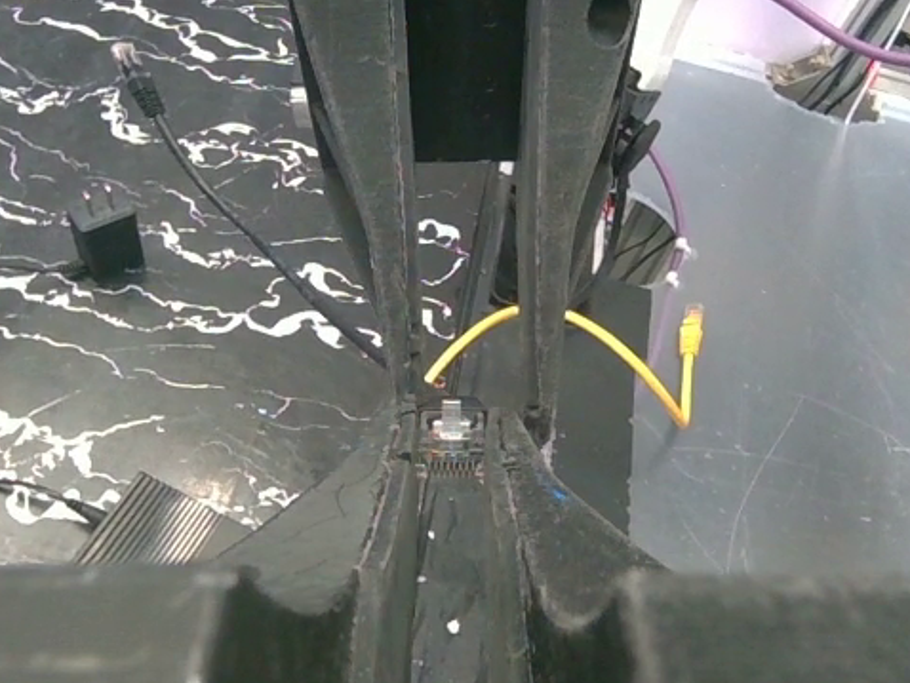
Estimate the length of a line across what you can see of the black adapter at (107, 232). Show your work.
Physical size ≈ 3.7 cm
Edge pixels: (75, 241), (138, 225)
Size in pixels = sqrt((138 - 75)^2 + (241 - 225)^2) = 65 px
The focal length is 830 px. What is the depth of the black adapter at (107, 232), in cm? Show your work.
Depth = focal length * physical size / size in pixels = 830 * 3.7 / 65 = 47.2 cm
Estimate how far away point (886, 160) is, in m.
0.765
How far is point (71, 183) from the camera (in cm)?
56.2
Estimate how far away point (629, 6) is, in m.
0.145
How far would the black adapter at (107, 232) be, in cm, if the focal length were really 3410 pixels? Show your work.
Depth = focal length * physical size / size in pixels = 3410 * 3.7 / 65 = 194.1 cm
